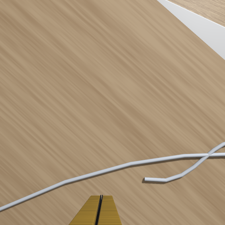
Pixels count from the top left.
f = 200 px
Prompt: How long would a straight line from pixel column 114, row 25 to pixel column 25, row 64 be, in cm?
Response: 9.2 cm

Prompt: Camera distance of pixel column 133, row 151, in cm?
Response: 19.1 cm

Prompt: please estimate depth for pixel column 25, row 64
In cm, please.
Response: 19.4 cm

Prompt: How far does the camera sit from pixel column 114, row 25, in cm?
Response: 19.1 cm

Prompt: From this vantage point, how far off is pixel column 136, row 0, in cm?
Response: 19.0 cm

